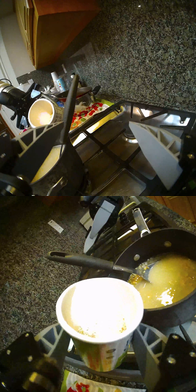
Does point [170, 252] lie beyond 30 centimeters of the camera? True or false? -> False.
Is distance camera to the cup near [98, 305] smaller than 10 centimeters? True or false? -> False.
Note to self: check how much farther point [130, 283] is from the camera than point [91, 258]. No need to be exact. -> By about 3 centimeters.
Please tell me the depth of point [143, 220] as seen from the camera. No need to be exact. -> Approximately 19 centimeters.
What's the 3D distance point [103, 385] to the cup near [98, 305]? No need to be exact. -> I get 21 centimeters.
